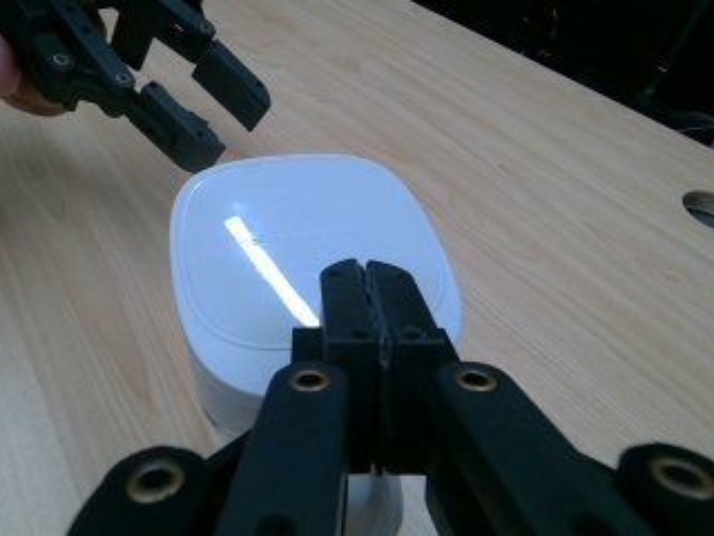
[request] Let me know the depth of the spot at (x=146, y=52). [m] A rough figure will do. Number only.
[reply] 0.24
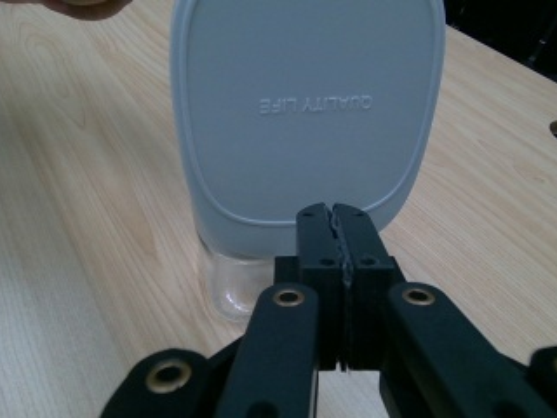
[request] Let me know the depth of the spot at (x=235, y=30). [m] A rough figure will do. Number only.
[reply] 0.10
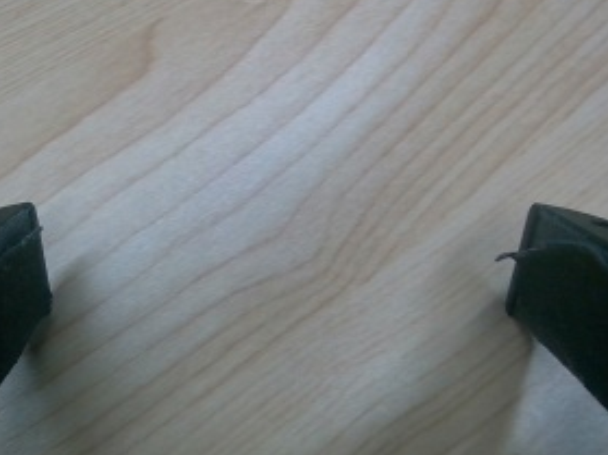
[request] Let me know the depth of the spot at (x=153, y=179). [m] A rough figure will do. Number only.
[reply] 0.11
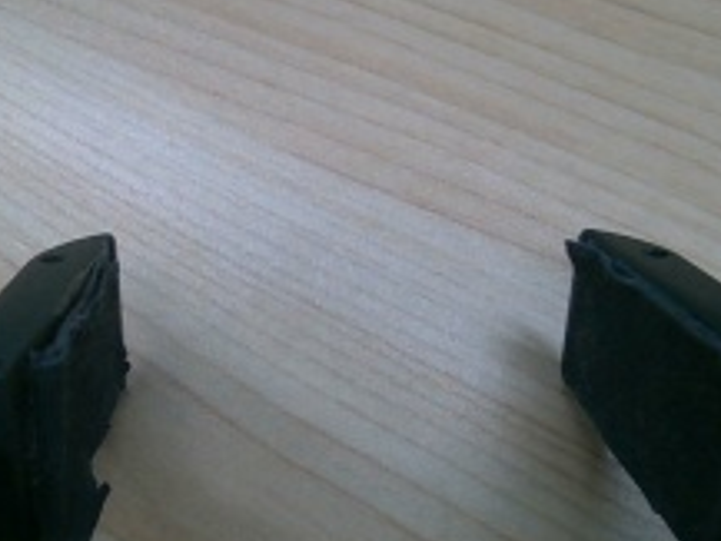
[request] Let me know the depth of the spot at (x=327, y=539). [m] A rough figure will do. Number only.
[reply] 0.10
